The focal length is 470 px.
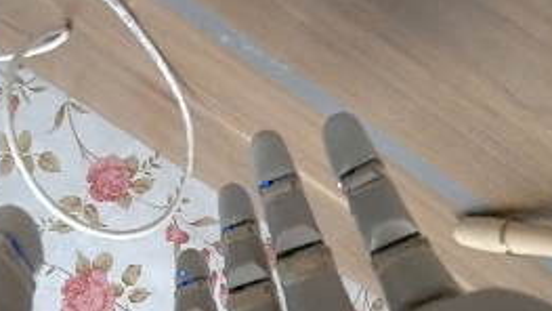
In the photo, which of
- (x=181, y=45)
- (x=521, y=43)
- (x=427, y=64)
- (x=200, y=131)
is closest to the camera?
(x=521, y=43)

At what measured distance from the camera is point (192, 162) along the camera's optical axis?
1.530ft

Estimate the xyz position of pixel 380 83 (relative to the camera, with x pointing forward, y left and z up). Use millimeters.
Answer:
(238, -46, 28)

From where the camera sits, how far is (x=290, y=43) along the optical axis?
244mm

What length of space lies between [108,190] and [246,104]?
0.232m

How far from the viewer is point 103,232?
45.9cm

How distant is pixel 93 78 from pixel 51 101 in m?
0.102

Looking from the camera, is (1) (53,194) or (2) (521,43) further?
(1) (53,194)

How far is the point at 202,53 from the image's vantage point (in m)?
0.290

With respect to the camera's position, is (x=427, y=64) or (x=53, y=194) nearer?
(x=427, y=64)

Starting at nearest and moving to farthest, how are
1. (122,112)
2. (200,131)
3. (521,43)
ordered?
(521,43) → (200,131) → (122,112)

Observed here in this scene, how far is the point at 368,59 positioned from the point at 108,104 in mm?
295

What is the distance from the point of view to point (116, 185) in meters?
0.479

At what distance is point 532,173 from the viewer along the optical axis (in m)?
0.241

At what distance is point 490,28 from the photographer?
0.615ft

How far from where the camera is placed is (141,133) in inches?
18.52

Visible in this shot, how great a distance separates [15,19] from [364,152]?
1.154 feet

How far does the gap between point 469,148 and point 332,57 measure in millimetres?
77

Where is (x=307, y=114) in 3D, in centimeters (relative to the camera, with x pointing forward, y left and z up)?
(29.1, -1.6, 2.0)

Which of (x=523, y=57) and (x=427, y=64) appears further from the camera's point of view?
(x=427, y=64)

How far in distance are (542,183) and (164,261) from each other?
343 mm

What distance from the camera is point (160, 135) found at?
0.449 m

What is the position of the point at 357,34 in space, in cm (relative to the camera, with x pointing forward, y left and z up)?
(21.9, -3.2, 4.5)
